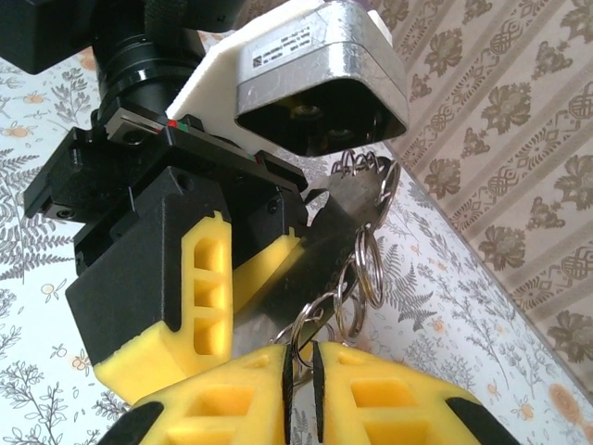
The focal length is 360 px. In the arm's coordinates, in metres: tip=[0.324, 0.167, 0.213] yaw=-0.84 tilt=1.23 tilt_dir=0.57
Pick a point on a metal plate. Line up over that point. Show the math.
Metal plate: pixel (319, 246)
Going straight down, the gripper lands: below the image
Offset right in the image ≈ 0.008 m
Offset up in the image ≈ 0.042 m
Image right, in the arm's axes = (cos(yaw), sin(yaw)) = (cos(-0.84), sin(-0.84)) = (0.667, -0.745)
Image up, in the arm's axes = (-sin(yaw), cos(yaw)) = (0.745, 0.667)
Move = offset right · image right + offset up · image up = 0.008 · (0.667, -0.745) + 0.042 · (0.745, 0.667) = (0.037, 0.022) m
Goal = tip + move = (0.324, 0.167) + (0.037, 0.022) = (0.361, 0.189) m
Distance to move = √(0.037² + 0.022²) = 0.043 m
Already lined up (within 0.02 m)? 0.043 ≥ 0.02, so no
